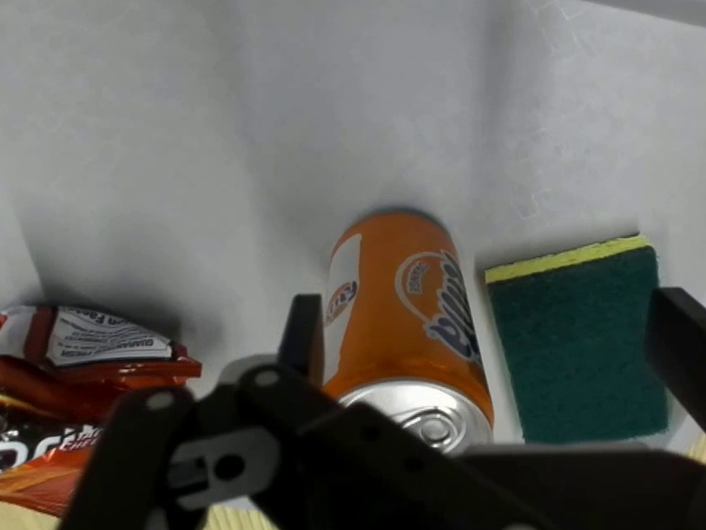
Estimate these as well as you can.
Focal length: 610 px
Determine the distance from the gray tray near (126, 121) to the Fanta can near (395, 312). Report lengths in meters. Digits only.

0.130

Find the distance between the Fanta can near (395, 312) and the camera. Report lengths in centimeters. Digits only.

19.3

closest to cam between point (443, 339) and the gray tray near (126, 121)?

point (443, 339)

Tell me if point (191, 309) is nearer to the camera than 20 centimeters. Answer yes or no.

No.

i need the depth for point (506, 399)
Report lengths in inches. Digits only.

12.0

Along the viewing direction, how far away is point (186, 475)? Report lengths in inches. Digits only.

4.2

